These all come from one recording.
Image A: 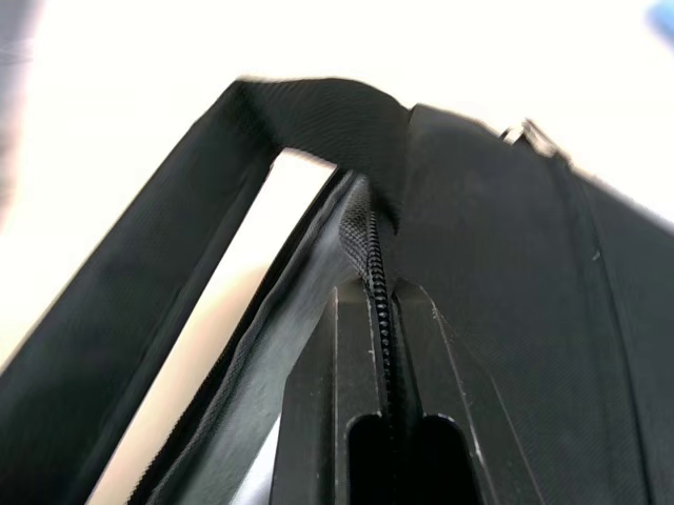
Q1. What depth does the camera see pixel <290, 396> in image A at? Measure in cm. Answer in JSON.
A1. {"estimate_cm": 6.2}

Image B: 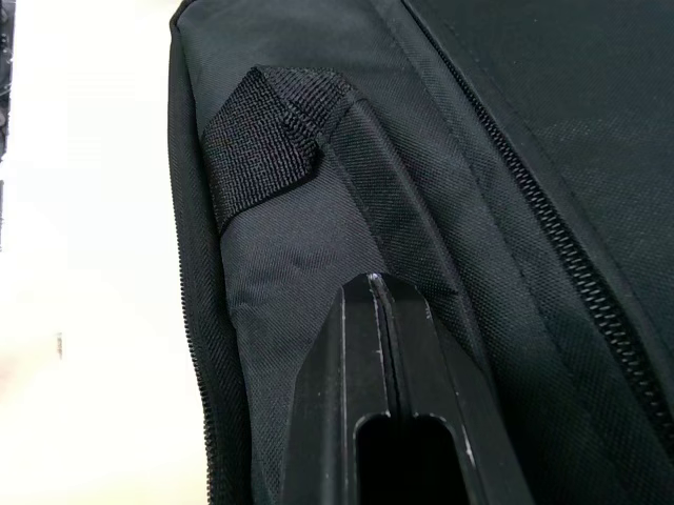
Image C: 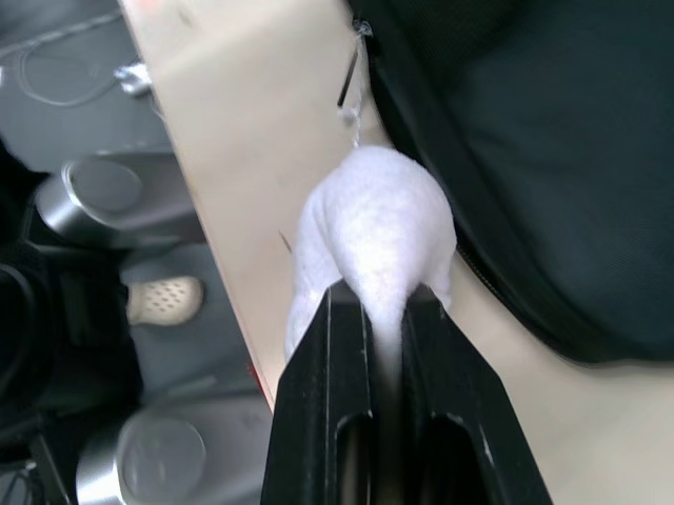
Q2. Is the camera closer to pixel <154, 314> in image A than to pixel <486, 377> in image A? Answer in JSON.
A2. {"estimate": false}

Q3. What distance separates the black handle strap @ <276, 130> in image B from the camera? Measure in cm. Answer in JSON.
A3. {"estimate_cm": 12.1}

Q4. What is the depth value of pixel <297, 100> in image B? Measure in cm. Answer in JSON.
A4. {"estimate_cm": 11.8}

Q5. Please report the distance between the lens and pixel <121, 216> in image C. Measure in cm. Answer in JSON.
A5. {"estimate_cm": 35.8}

